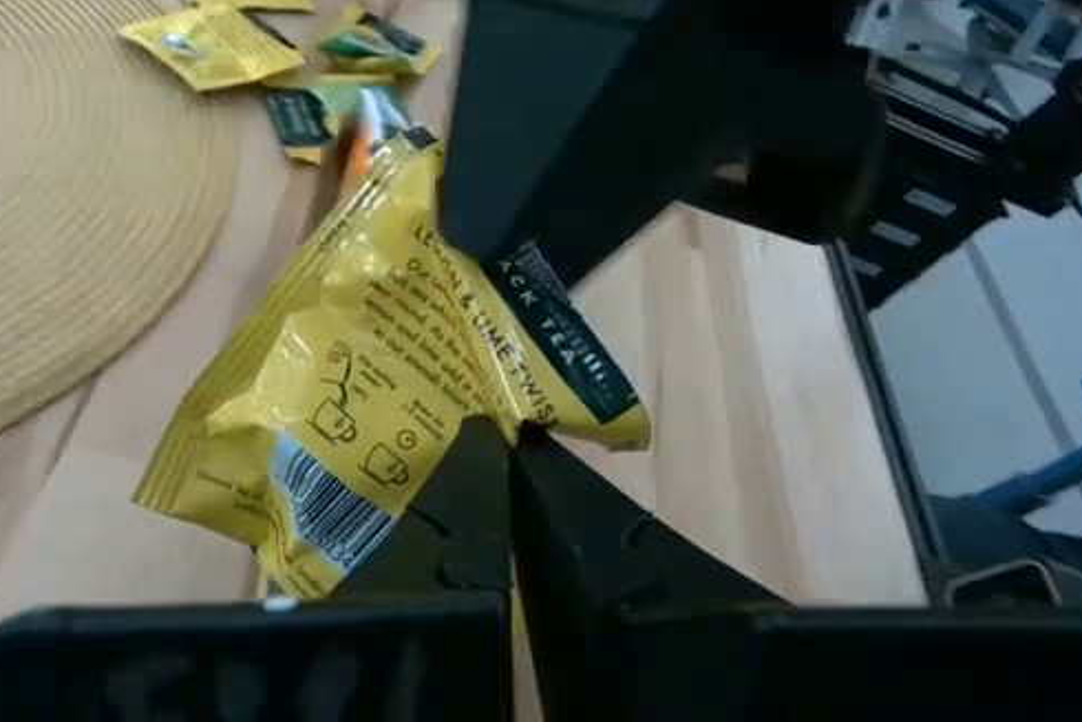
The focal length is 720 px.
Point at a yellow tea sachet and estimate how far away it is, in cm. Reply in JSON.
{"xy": [402, 338], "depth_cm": 10.5}
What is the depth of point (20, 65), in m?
0.323
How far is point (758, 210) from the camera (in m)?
0.189
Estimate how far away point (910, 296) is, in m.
2.056
